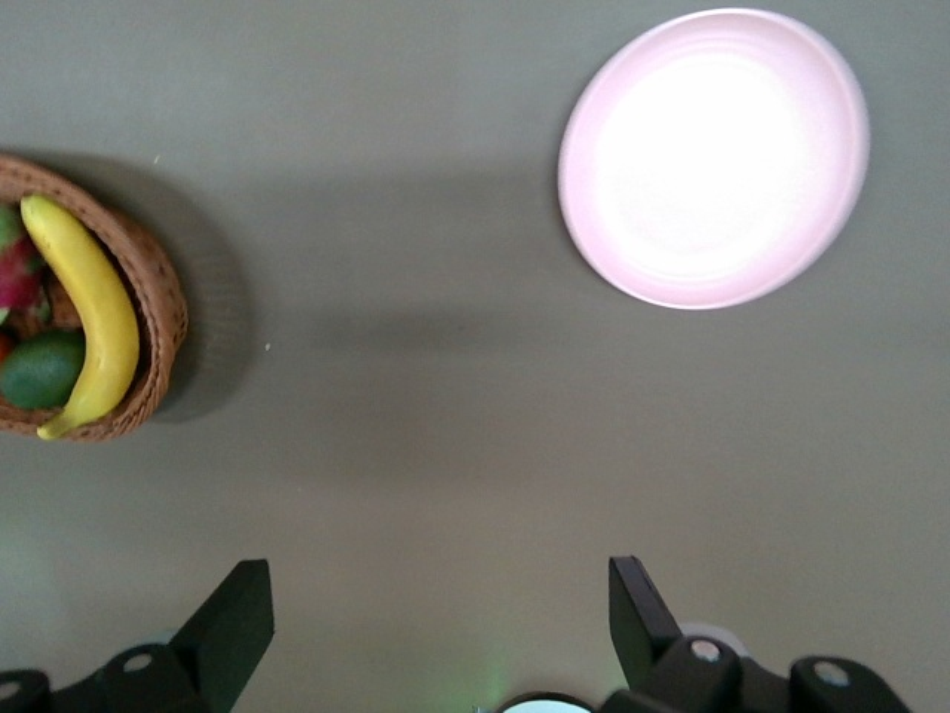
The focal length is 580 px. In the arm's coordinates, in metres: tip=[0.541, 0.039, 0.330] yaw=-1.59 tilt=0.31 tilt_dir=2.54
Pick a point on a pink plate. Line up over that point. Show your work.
Pink plate: pixel (714, 158)
Going straight down, the gripper lands at: (531, 285)
Gap right in the picture ≈ 0.129 m
Gap up in the picture ≈ 0.097 m
Picture right, in the arm's axes = (cos(yaw), sin(yaw)) = (cos(-1.59), sin(-1.59)) = (-0.019, -1.000)
Picture up, in the arm's axes = (-sin(yaw), cos(yaw)) = (1.000, -0.019)
Move = gap right × picture right + gap up × picture up = 0.129 × (-0.019, -1.000) + 0.097 × (1.000, -0.019) = (0.095, -0.131) m
Target = tip + move = (0.541, 0.039) + (0.095, -0.131) = (0.636, -0.092) m
Length of the move = √(0.095² + (-0.131)²) = 0.162 m
Lined up before the move (within 0.02 m)? 0.162 ≥ 0.02, so no
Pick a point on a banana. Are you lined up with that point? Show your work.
Banana: pixel (92, 312)
Going straight down, the gripper lands at: (531, 285)
Gap right in the picture ≈ -0.356 m
Gap up in the picture ≈ -0.017 m
Picture right, in the arm's axes = (cos(yaw), sin(yaw)) = (cos(-1.59), sin(-1.59)) = (-0.019, -1.000)
Picture up, in the arm's axes = (-sin(yaw), cos(yaw)) = (1.000, -0.019)
Move = gap right × picture right + gap up × picture up = -0.356 × (-0.019, -1.000) + (-0.017) × (1.000, -0.019) = (-0.010, 0.356) m
Target = tip + move = (0.541, 0.039) + (-0.010, 0.356) = (0.531, 0.395) m
Length of the move = √((-0.010)² + 0.356²) = 0.356 m
Lined up (within 0.02 m)? 0.356 ≥ 0.02, so no
